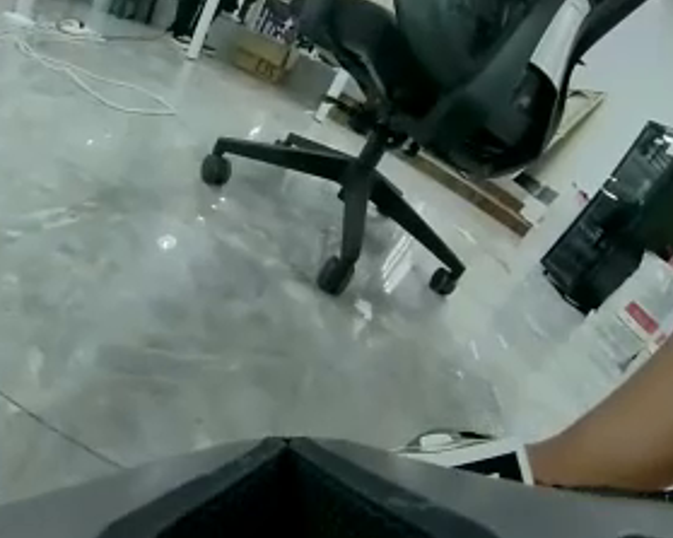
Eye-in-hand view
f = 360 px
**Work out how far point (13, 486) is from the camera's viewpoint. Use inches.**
7.6

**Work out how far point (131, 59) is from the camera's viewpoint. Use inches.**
53.4

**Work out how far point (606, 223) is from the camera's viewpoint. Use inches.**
75.6

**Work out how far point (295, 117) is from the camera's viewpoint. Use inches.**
75.6

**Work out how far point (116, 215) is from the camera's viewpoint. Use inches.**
20.2

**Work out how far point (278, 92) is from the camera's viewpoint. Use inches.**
93.9

